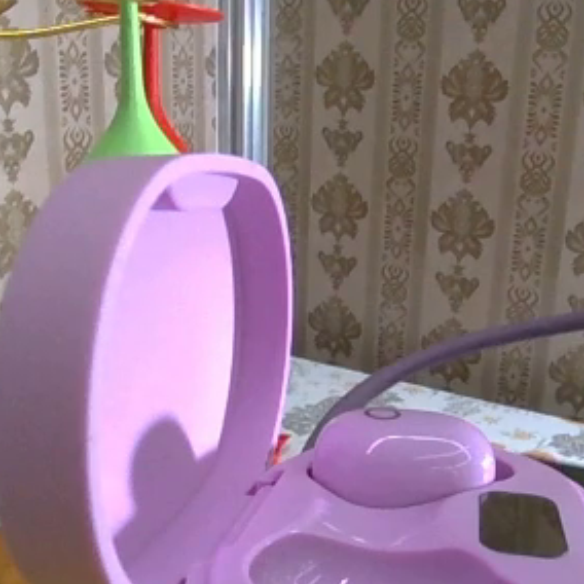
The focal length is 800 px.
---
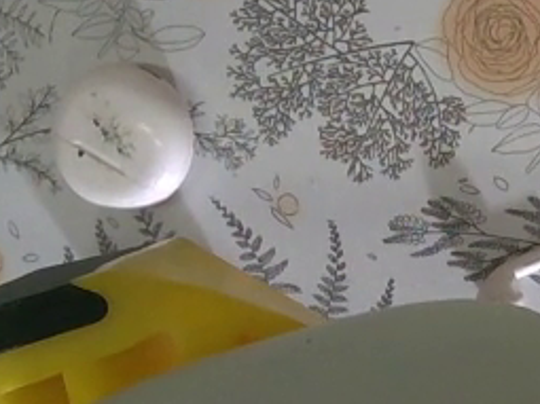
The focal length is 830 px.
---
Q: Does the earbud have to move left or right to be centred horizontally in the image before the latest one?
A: Left
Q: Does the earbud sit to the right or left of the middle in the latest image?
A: Right
